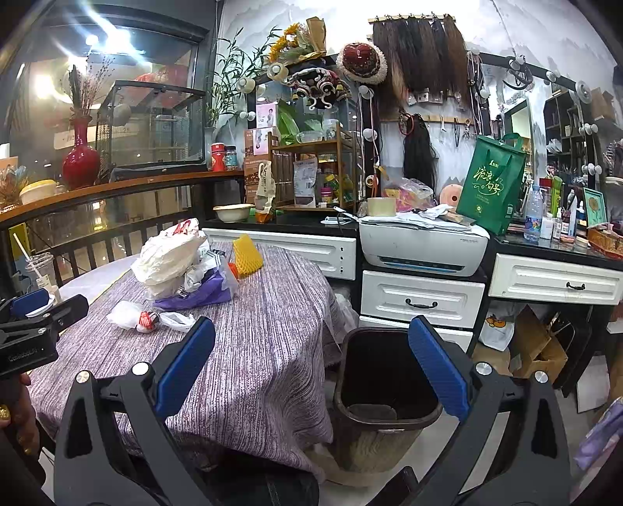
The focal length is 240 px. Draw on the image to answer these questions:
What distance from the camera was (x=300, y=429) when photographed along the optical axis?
306mm

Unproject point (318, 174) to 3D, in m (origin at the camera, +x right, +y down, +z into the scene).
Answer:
(0.025, -0.346, 1.031)

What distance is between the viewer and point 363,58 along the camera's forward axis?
725mm

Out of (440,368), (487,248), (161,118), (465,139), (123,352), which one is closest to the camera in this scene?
(440,368)

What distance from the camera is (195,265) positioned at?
35.1 centimetres

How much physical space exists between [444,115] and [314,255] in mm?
880

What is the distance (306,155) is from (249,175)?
0.363 m

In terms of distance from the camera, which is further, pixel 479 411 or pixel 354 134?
pixel 354 134

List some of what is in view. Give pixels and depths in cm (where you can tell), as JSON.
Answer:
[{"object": "dark trash bin", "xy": [384, 383], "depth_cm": 61.2}, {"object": "printer", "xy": [423, 245], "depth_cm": 65.7}, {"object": "yellow foam net", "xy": [245, 255]}]

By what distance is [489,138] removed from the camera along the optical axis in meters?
0.593

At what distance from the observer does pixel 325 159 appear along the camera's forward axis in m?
1.068

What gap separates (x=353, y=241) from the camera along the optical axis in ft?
2.567

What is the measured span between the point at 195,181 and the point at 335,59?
0.999m

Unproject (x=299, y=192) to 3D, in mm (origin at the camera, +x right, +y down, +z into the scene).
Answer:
(-61, -273, 1086)

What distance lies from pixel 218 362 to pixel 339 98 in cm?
118.4

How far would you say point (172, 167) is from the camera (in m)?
0.998

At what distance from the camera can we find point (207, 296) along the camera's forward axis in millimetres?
376

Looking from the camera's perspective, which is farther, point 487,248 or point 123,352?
point 487,248
